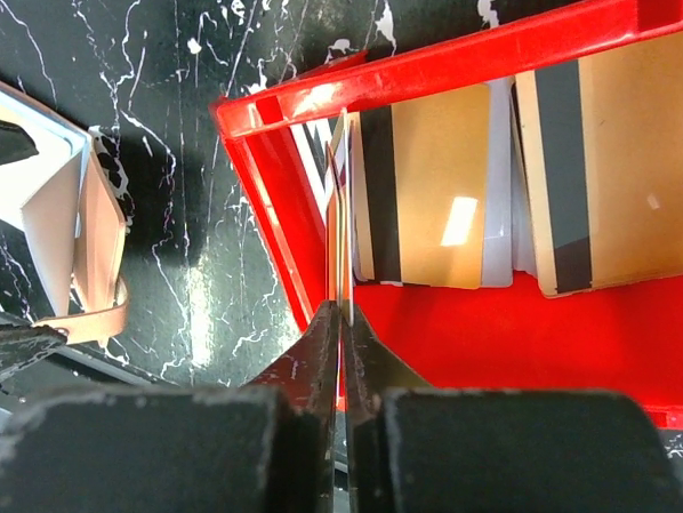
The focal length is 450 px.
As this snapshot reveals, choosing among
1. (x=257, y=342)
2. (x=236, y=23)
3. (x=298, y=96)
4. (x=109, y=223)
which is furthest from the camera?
(x=257, y=342)

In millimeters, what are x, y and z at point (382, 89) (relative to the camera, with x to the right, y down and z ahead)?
(10, -40, 108)

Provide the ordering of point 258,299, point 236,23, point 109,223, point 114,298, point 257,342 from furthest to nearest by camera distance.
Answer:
point 257,342
point 258,299
point 114,298
point 109,223
point 236,23

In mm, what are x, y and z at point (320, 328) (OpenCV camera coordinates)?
(-5, 18, 114)

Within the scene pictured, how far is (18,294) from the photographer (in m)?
0.367

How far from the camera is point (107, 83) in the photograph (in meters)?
0.230

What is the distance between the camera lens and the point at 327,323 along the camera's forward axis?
0.384 feet

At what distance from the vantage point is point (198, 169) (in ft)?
0.785

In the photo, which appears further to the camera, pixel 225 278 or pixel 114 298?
pixel 225 278

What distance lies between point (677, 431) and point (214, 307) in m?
0.270

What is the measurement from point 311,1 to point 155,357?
279mm

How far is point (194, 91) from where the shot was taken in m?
0.216

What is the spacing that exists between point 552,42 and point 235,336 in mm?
257

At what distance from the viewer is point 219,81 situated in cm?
20.9

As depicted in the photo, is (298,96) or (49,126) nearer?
(298,96)

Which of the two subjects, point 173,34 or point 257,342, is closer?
point 173,34

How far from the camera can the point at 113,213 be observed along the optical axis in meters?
0.217

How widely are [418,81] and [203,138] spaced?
0.503 ft

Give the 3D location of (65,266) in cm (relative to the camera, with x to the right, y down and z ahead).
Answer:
(-15.6, 0.6, 25.3)

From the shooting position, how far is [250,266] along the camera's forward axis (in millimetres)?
263

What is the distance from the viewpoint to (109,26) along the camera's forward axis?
8.41 inches

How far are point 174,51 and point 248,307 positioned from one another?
0.489 ft

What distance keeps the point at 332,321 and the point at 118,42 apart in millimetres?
188
